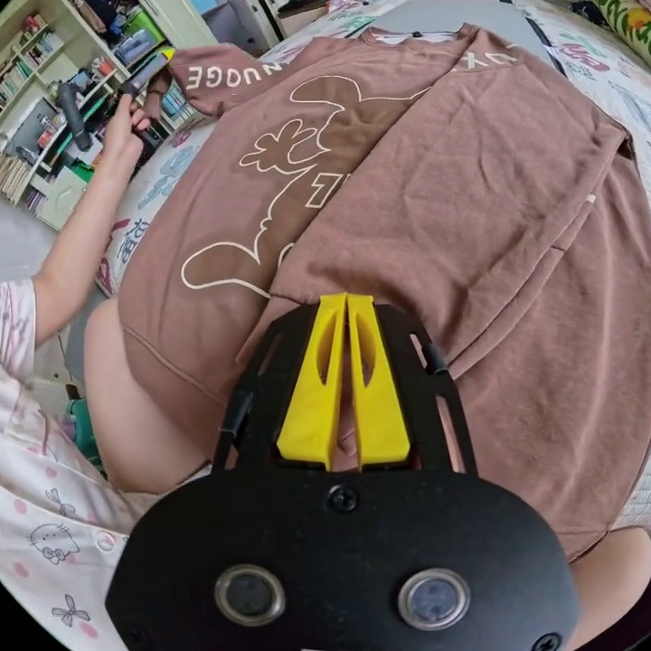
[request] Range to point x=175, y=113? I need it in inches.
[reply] 62.5 inches
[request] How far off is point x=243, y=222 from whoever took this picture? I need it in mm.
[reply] 256 millimetres
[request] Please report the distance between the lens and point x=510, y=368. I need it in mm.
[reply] 134 millimetres
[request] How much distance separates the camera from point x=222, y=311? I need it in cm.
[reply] 23.2 centimetres
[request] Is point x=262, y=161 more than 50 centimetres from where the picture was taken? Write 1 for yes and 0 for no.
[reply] 0
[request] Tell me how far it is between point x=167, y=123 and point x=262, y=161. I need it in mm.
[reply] 2331 millimetres
